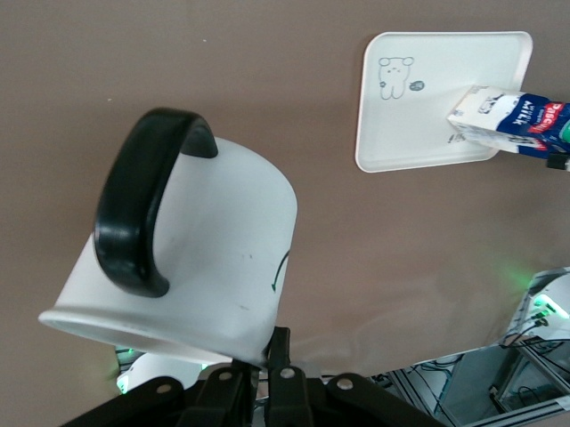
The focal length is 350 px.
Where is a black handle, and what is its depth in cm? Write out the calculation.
Position in the image: (165, 132)
Opposite edges: (118, 286), (182, 111)
Apparent span = √((182 - 118)² + (286 - 111)²) = 186 px
Physical span ≈ 5.5 cm
Distance = focal length × physical span / apparent span = 350 × 5.5 / 186 = 10.3 cm
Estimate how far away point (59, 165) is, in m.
0.47
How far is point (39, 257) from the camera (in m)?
0.53
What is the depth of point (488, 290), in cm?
88.1
